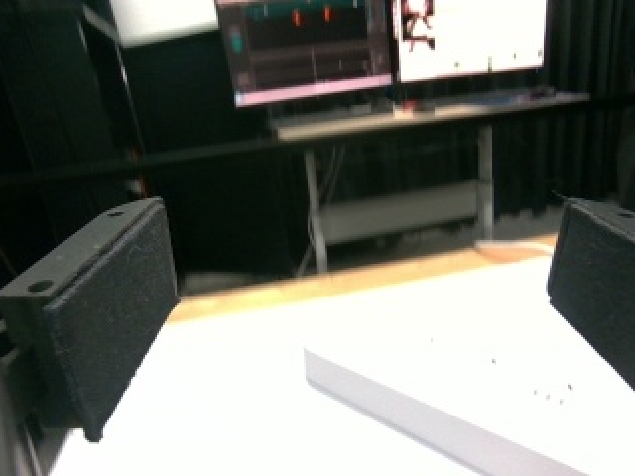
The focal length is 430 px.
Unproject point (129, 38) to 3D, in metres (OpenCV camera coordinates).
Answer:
(-0.830, -0.884, 1.910)

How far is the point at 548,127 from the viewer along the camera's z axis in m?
2.439

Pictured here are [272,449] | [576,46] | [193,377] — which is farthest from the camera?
[576,46]

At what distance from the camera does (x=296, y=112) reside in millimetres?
1771

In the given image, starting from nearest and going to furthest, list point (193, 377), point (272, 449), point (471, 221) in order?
point (272, 449) → point (193, 377) → point (471, 221)

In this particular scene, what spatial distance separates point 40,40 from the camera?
1225 millimetres

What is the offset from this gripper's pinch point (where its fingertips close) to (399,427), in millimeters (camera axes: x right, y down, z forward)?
(36, 108, 146)

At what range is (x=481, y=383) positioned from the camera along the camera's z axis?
24.1 centimetres

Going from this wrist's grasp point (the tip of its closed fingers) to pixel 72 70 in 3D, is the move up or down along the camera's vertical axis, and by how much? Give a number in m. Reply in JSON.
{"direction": "up", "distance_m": 0.499}

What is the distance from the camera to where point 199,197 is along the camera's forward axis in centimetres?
211.6

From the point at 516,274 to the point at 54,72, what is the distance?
1374 millimetres

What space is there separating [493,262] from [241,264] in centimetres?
182.8

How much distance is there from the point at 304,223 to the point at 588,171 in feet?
5.795

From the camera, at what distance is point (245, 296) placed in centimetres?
50.0

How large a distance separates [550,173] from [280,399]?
2.679 meters

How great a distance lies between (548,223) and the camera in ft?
8.014

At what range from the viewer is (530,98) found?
58.26 inches

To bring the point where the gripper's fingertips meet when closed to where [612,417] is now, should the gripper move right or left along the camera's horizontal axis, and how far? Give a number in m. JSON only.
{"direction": "right", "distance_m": 0.132}

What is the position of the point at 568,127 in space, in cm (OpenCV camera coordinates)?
(145.7, -63.9, 244.3)

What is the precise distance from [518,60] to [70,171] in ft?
5.395

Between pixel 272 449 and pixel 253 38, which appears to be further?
pixel 253 38

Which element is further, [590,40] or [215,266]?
[590,40]

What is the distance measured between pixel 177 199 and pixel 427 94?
128.3cm

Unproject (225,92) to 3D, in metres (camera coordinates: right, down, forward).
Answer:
(-0.408, -0.646, 1.909)

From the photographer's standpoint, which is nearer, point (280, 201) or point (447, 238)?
point (280, 201)

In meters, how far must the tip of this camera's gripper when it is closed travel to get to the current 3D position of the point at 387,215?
1.843

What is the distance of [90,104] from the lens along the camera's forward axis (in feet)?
4.292
